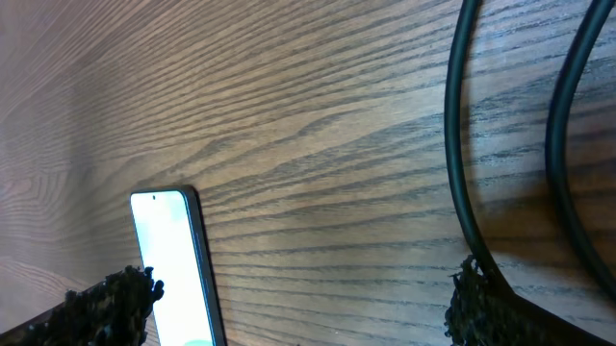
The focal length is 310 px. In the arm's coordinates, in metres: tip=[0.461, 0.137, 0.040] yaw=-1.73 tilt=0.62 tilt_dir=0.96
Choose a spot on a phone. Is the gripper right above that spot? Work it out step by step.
Phone: at (166, 207)
Where the gripper would land: (366, 235)
Offset right in the image ≈ -0.136 m
Offset up in the image ≈ -0.008 m, ignoring height (the point only appears above the landing spot because of the viewpoint)
Image right, in the arm's axes = (cos(yaw), sin(yaw)) = (cos(-1.73), sin(-1.73)) = (-0.159, -0.987)
Image up, in the arm's axes = (-sin(yaw), cos(yaw)) = (0.987, -0.159)
Move = offset right · image right + offset up · image up = -0.136 · (-0.159, -0.987) + (-0.008) · (0.987, -0.159) = (0.014, 0.136) m
Target = tip + move = (0.461, 0.137) + (0.014, 0.136) = (0.475, 0.273) m
Distance to move = √(0.014² + 0.136²) = 0.137 m
Lined up (within 0.02 m)? 0.137 ≥ 0.02, so no
